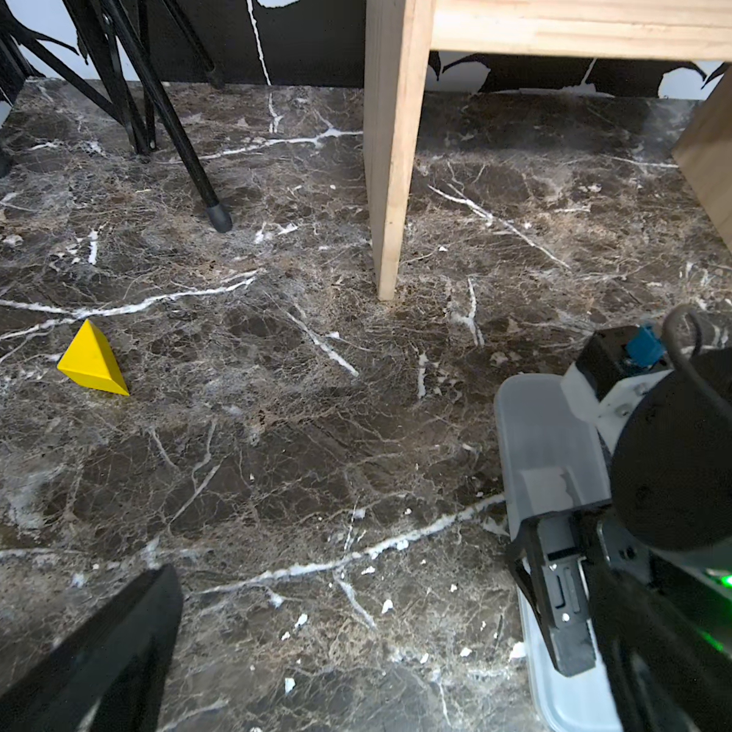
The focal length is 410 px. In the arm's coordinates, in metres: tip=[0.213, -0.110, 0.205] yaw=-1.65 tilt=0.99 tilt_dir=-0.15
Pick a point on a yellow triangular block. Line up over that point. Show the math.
Yellow triangular block: pixel (86, 364)
Where the gripper would land: (362, 600)
Gap right in the image ≈ -0.202 m
Gap up in the image ≈ 0.138 m
Image right, in the arm's axes = (cos(yaw), sin(yaw)) = (cos(-1.65), sin(-1.65)) = (-0.079, -0.997)
Image up, in the arm's axes = (-sin(yaw), cos(yaw)) = (0.997, -0.079)
Move = gap right × image right + gap up × image up = -0.202 × (-0.079, -0.997) + 0.138 × (0.997, -0.079) = (0.154, 0.190) m
New position = tip + move = (0.213, -0.110) + (0.154, 0.190) = (0.367, 0.080) m
Length of the move = √(0.154² + 0.190²) = 0.245 m
Lined up already (within 0.02 m)? 0.245 ≥ 0.02, so no
